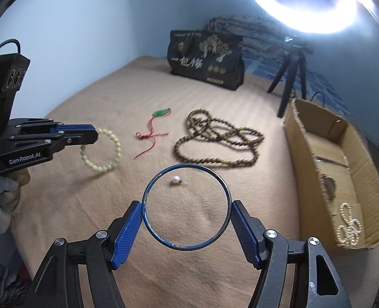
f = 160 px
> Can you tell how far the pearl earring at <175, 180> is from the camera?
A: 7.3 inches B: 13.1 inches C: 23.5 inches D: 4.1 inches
A
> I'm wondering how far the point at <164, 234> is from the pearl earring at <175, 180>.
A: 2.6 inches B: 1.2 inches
A
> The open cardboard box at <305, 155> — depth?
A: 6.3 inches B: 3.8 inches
A
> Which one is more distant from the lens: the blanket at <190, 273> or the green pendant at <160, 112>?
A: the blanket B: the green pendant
B
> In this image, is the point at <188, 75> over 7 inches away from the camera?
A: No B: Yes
B
